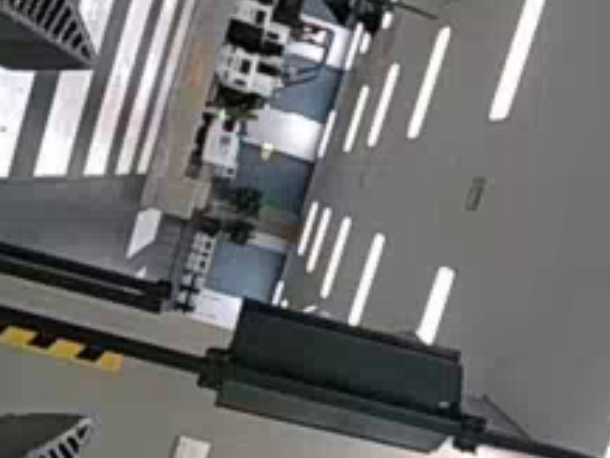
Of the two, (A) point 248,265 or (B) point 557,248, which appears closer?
(B) point 557,248

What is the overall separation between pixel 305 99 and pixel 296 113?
12.35 inches

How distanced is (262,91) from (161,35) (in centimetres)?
400.5

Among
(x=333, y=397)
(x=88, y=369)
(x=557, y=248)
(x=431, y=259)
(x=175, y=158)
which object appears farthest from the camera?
(x=175, y=158)

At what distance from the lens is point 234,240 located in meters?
11.858

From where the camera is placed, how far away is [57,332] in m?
1.644

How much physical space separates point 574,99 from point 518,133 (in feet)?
1.961

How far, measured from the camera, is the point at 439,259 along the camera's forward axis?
4.678 m

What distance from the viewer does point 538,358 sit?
9.694 feet

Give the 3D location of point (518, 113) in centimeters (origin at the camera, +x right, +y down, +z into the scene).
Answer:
(140.9, -76.2, 400.1)

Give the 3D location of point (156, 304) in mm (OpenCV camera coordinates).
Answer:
(-593, 303, 2429)

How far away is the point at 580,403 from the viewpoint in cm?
253.7

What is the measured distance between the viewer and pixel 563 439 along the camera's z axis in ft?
8.441

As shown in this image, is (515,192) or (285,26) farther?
(285,26)

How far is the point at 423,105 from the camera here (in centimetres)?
637.8

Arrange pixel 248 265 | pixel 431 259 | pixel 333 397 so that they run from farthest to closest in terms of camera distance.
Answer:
1. pixel 248 265
2. pixel 431 259
3. pixel 333 397

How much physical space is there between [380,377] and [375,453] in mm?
821

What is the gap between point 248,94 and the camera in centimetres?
911.8

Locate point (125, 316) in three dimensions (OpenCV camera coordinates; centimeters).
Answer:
(-76.6, 37.3, 260.0)

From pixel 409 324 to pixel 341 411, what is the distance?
3317mm

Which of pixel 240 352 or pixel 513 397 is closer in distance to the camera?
pixel 240 352

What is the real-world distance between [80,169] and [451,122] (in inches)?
124.38

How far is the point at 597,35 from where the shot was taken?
3.288 metres
